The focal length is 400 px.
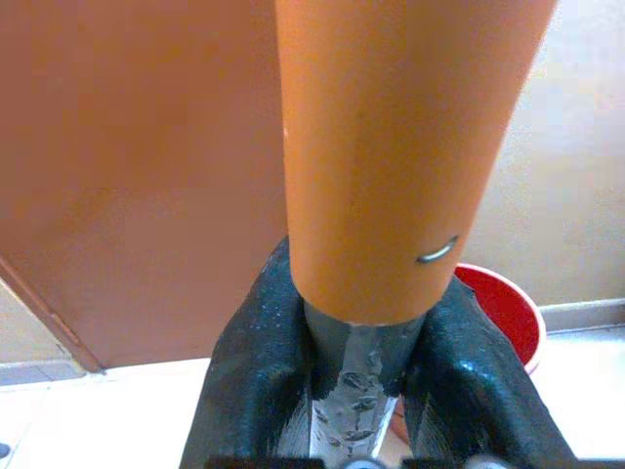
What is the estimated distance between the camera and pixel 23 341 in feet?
2.917

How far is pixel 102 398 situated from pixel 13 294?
0.310m

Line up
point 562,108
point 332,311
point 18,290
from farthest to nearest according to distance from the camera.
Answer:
point 18,290 → point 562,108 → point 332,311

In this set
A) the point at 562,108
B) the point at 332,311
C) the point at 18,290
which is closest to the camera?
the point at 332,311

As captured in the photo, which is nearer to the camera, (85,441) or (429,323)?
(429,323)

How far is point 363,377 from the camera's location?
6.9 centimetres

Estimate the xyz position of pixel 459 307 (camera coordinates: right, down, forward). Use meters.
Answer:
(0.024, 0.012, 0.067)

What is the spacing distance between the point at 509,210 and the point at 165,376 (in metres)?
0.844

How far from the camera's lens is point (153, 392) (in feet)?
3.010

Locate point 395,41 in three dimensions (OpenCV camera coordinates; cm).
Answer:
(0.8, -2.1, 4.2)

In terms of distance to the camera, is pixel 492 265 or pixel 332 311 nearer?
pixel 332 311

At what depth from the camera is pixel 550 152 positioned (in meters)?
0.652

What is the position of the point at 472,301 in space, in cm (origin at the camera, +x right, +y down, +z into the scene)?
(2.7, 1.2, 7.0)

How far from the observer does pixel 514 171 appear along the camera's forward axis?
0.671 metres

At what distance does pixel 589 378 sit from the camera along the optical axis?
2.737 feet

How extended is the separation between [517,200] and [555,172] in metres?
0.076

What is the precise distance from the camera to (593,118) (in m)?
0.616

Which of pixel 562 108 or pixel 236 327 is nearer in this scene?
pixel 236 327

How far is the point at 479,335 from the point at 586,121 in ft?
2.331

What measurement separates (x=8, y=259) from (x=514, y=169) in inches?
37.50

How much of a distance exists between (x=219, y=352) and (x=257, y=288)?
1.3cm

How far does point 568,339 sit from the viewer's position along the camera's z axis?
2.983 feet

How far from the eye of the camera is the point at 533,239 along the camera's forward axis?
2.534ft
